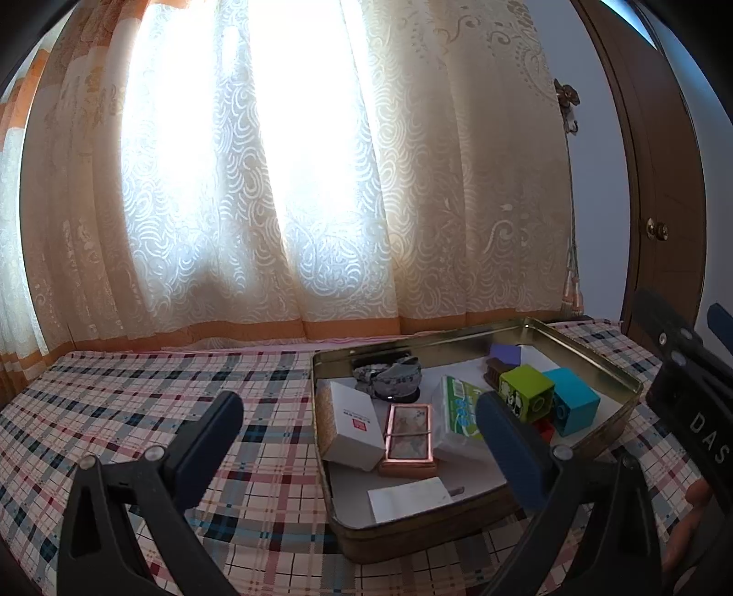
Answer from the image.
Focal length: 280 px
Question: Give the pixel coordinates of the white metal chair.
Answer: I can't tell, because I don't see any white metal chair.

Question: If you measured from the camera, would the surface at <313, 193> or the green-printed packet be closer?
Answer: the green-printed packet

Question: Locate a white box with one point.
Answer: <355, 427>

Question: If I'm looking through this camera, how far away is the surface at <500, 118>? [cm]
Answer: 29.1 centimetres

